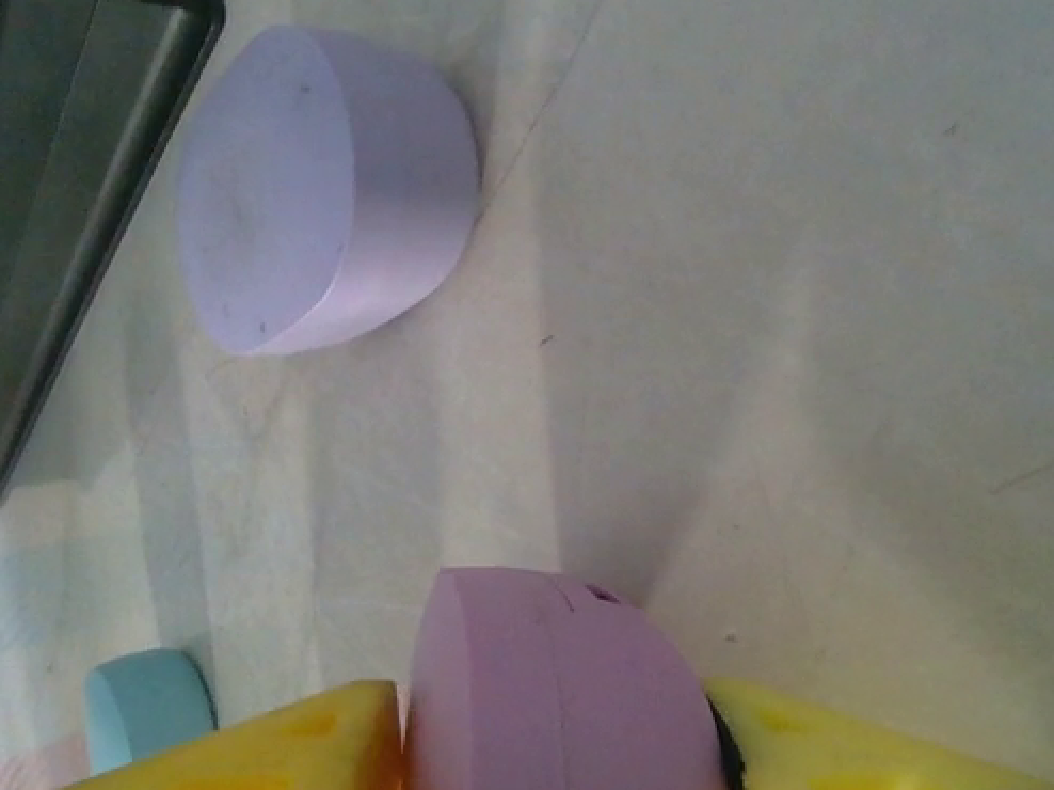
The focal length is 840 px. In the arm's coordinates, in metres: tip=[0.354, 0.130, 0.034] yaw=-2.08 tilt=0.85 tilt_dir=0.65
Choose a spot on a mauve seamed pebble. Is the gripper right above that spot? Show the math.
Mauve seamed pebble: pixel (564, 714)
Going straight down, the gripper lands at: (545, 722)
Offset right in the picture ~ 0.013 m
Offset up in the picture ~ 0.011 m
Picture right, in the arm's axes = (cos(yaw), sin(yaw)) = (cos(-2.08), sin(-2.08)) = (-0.487, -0.873)
Picture up, in the arm's axes = (-sin(yaw), cos(yaw)) = (0.873, -0.487)
Move = offset right * picture right + offset up * picture up = 0.013 * (-0.487, -0.873) + 0.011 * (0.873, -0.487) = (0.003, -0.017) m
New position = tip + move = (0.354, 0.130) + (0.003, -0.017) = (0.357, 0.113) m
Distance to move = sqrt(0.003**2 + (-0.017)**2) = 0.017 m
Lined up (within 0.02 m)? 0.017 < 0.02, so yes
